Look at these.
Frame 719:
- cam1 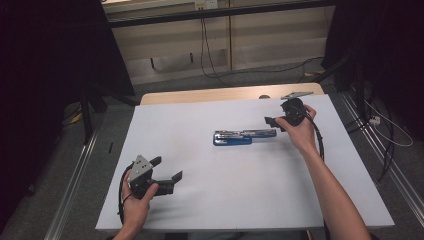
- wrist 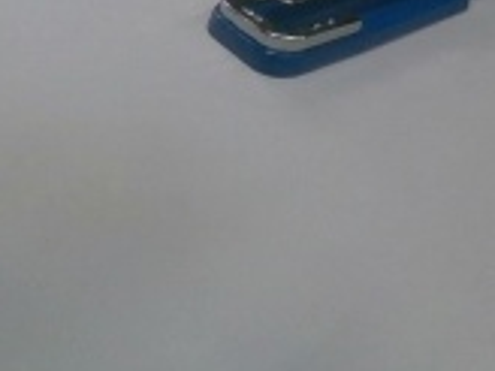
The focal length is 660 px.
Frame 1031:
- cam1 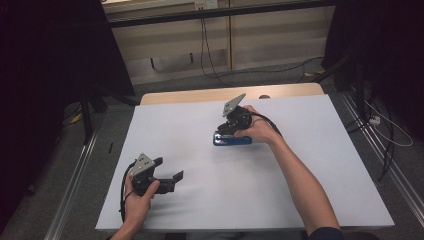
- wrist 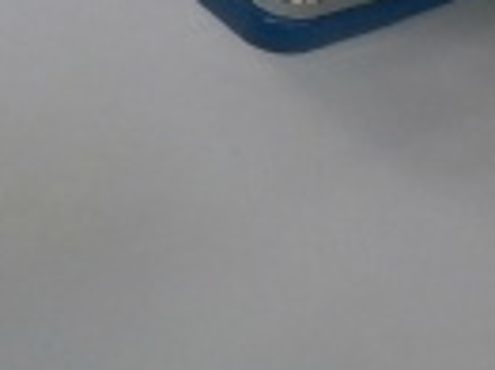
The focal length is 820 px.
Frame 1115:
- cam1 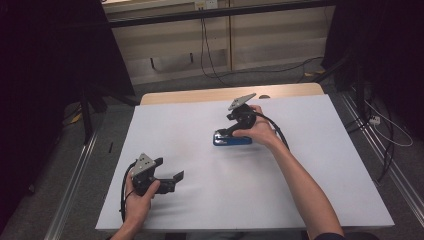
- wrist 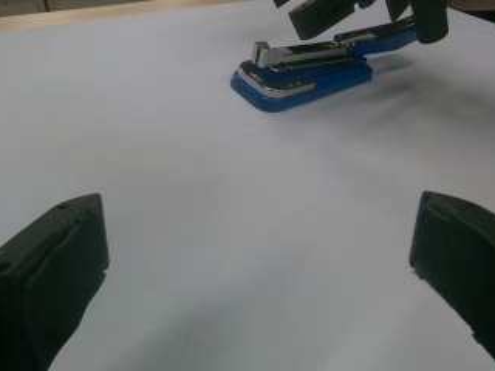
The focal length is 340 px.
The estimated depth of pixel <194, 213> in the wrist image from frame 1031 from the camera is 20.6 cm.
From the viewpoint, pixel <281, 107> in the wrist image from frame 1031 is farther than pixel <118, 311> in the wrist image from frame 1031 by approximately 6.6 cm.
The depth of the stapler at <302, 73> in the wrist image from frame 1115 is 27.6 cm.
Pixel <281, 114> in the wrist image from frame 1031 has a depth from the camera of 24.2 cm.
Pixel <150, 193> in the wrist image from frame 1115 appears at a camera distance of 18.6 cm.
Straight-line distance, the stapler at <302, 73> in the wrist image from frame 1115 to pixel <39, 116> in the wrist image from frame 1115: 20.0 cm.
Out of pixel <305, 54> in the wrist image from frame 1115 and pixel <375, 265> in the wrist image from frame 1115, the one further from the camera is pixel <305, 54> in the wrist image from frame 1115.
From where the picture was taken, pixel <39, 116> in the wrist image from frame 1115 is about 21.8 cm away.
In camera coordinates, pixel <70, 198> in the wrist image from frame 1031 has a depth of 20.2 cm.
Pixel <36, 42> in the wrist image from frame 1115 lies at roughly 28.7 cm from the camera.
